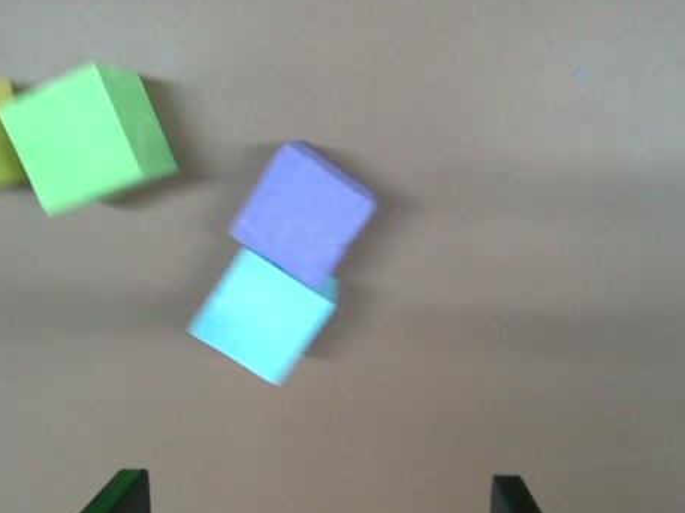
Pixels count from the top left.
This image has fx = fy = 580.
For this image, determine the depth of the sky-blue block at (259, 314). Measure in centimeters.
33.0 cm.
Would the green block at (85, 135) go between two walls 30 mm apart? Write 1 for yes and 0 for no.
0
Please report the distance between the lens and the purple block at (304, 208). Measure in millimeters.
315 mm.
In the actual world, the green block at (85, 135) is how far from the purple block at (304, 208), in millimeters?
120 mm.
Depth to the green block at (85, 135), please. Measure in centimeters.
30.2 cm.
